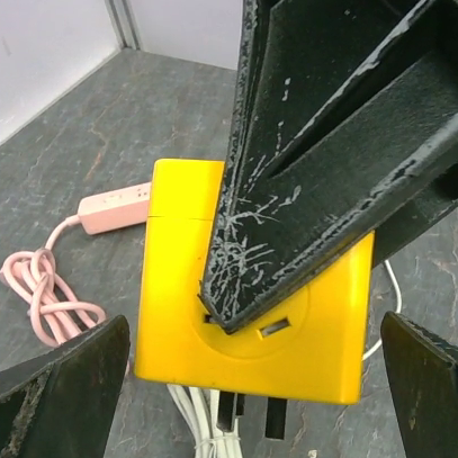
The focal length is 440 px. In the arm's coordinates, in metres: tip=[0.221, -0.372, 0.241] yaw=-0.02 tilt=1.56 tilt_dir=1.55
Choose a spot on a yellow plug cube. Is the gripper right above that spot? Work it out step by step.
Yellow plug cube: pixel (302, 351)
Going straight down, the gripper lands at: (254, 326)
Gap right in the picture ~ 0.016 m
Gap up in the picture ~ -0.027 m
Picture right, in the arm's axes = (cos(yaw), sin(yaw)) = (cos(-0.02), sin(-0.02)) = (1.000, -0.020)
Picture up, in the arm's axes = (-sin(yaw), cos(yaw)) = (0.020, 1.000)
Move = gap right * picture right + gap up * picture up = 0.016 * (1.000, -0.020) + (-0.027) * (0.020, 1.000) = (0.015, -0.027) m
New position = tip + move = (0.221, -0.372) + (0.015, -0.027) = (0.236, -0.399) m
Distance to move = sqrt(0.015**2 + (-0.027)**2) = 0.031 m
Lined up (within 0.02 m)? 0.031 >= 0.02, so no
